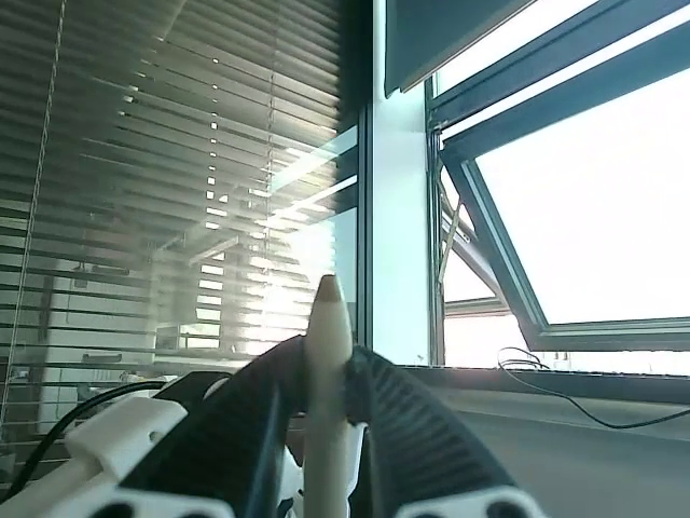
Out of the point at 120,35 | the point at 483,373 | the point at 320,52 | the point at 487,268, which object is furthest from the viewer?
the point at 487,268

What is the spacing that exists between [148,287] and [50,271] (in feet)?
0.391

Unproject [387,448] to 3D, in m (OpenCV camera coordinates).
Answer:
(0.006, 0.035, 0.090)

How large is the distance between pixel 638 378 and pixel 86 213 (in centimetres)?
67.6

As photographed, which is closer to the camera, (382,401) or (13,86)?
(382,401)

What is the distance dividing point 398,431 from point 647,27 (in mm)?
809

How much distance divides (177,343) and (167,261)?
119 mm

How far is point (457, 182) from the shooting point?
105.8 cm

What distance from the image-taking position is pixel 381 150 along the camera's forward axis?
948mm

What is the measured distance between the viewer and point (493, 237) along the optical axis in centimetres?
105.5

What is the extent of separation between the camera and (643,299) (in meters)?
0.871

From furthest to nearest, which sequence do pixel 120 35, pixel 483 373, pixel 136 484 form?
pixel 120 35 → pixel 483 373 → pixel 136 484

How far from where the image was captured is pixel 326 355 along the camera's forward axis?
0.120 m

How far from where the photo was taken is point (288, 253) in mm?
824

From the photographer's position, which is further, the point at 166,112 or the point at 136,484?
the point at 166,112

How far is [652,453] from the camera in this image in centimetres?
45.2

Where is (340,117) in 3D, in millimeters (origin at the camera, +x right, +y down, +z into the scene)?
(-33, -271, 925)

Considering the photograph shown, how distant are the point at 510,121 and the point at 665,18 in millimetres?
290

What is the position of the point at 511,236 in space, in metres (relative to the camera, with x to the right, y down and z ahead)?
(0.335, -0.049, 1.058)

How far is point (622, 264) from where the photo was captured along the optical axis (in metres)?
0.880

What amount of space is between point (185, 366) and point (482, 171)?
0.709 m

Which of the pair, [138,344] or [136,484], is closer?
[136,484]

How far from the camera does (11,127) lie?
61.6 centimetres
